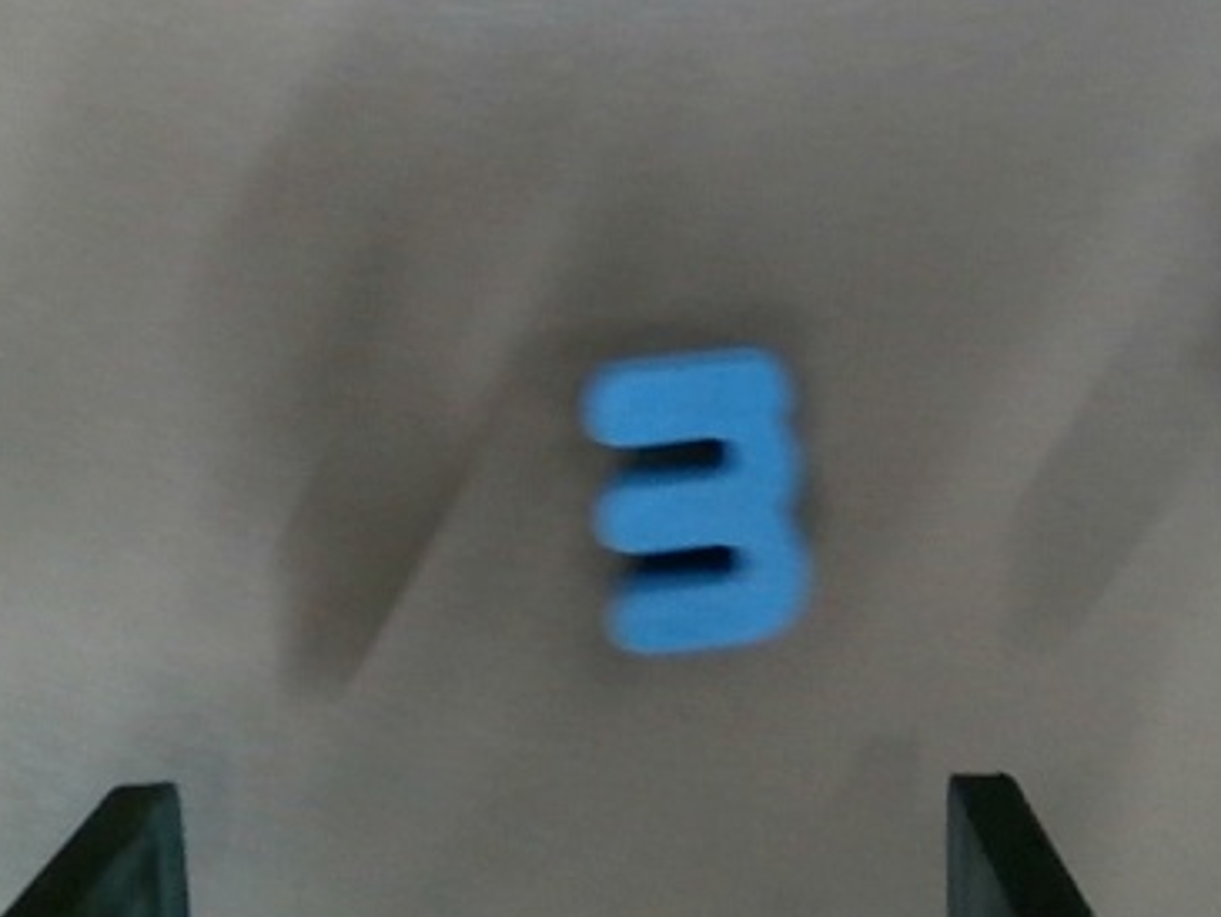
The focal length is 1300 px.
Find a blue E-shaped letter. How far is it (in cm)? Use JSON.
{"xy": [700, 500], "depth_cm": 15.3}
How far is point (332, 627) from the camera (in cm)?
16.2
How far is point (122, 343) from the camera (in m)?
0.15
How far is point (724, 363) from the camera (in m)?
0.15
